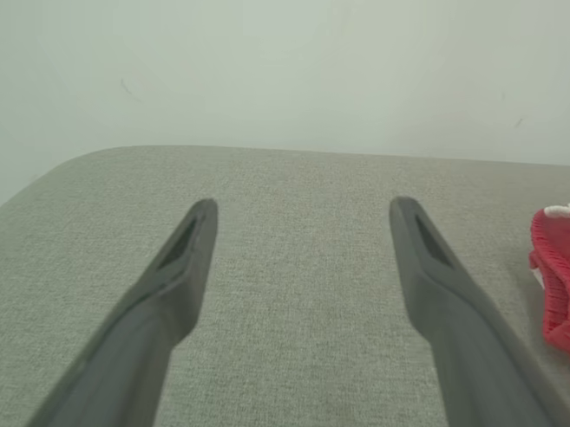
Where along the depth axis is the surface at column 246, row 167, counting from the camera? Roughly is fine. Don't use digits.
forty-three centimetres
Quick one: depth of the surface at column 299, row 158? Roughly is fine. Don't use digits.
forty-five centimetres
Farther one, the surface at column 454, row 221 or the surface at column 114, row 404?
the surface at column 454, row 221
